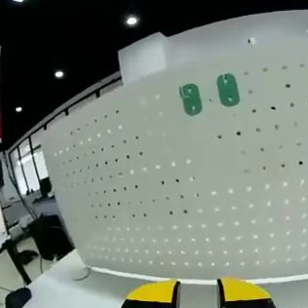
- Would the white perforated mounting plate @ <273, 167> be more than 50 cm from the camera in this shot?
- Nope.
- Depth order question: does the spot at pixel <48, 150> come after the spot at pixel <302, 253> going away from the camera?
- Yep.
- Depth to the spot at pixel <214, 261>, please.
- Estimated at 30.2 cm.
